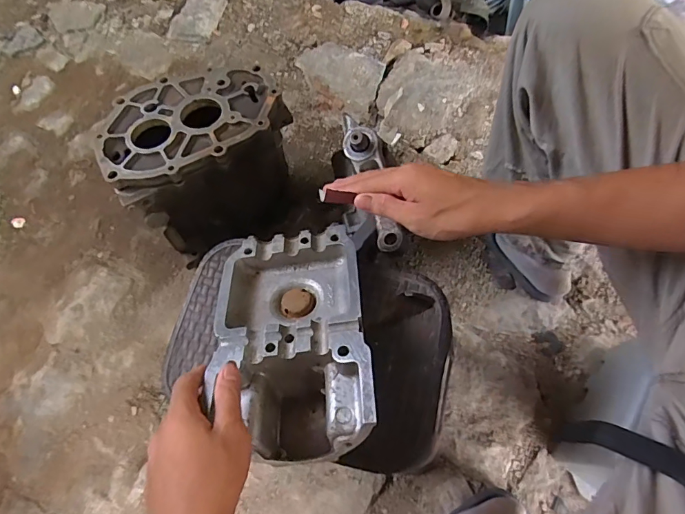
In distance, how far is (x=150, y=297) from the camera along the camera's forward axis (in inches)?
31.50

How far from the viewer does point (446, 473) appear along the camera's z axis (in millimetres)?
641

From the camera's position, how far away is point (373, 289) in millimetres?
458

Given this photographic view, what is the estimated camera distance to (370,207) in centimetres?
39.9

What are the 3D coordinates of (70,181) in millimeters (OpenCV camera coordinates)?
(-552, -153, 901)

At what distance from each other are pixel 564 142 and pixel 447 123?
474mm

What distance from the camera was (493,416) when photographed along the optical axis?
657 mm

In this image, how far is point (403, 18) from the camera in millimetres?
1032

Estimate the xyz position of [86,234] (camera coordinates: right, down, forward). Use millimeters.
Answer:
(-492, -43, 852)

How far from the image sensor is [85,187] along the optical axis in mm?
895

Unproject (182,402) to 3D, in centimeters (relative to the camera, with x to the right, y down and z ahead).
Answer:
(-11.6, 10.6, 32.2)

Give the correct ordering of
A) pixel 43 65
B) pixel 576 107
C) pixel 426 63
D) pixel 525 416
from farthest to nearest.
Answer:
pixel 43 65 → pixel 426 63 → pixel 525 416 → pixel 576 107

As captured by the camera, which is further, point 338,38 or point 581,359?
point 338,38

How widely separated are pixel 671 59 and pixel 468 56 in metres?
0.62

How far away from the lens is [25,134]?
0.94 metres

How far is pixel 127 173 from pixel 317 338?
1.250 feet

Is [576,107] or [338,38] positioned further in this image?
[338,38]

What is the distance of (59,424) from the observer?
2.353ft

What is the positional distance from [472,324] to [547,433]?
0.609 ft

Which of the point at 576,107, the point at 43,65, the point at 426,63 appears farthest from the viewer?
the point at 43,65

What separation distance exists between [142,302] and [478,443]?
60.7 centimetres

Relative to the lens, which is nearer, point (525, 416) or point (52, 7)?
point (525, 416)

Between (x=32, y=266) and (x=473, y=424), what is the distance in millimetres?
828
